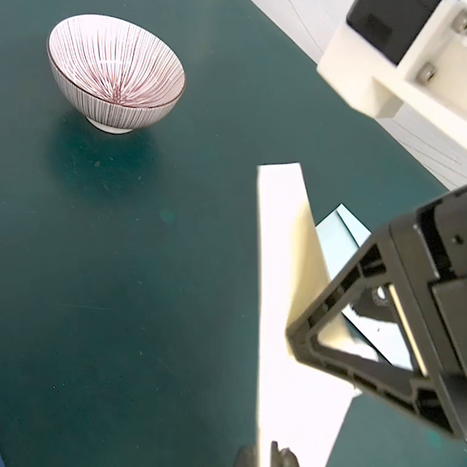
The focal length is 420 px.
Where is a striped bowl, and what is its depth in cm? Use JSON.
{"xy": [117, 70], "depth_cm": 39.5}
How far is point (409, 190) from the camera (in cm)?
53.9
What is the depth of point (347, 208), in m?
0.462
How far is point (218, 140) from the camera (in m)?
0.436
